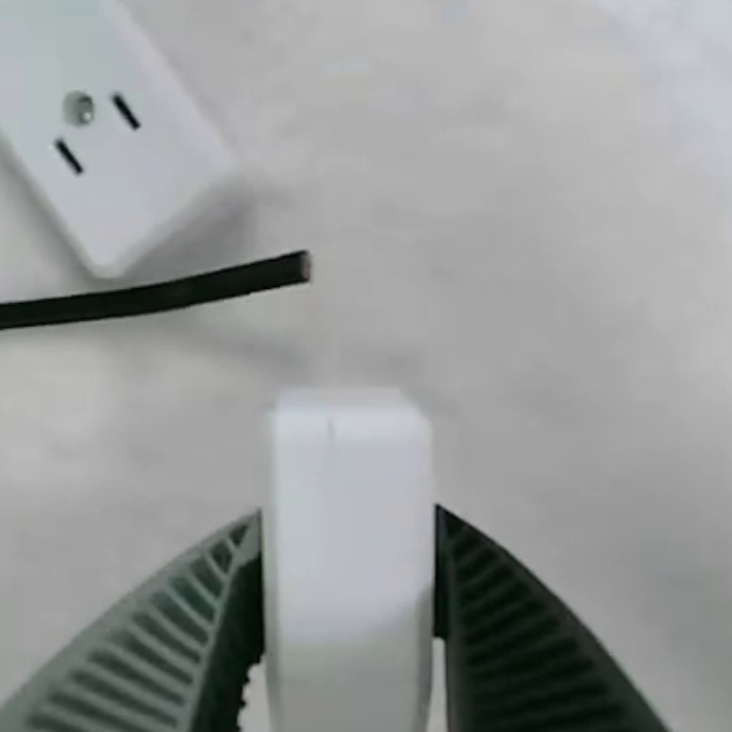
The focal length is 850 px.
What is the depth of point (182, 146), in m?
0.14
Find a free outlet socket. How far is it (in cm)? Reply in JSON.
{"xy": [88, 124], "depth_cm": 13.8}
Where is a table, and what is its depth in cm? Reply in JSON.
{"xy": [716, 221], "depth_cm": 13.8}
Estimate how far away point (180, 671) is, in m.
0.10
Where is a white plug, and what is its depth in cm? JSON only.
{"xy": [344, 480], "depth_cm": 11.0}
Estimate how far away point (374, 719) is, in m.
0.11
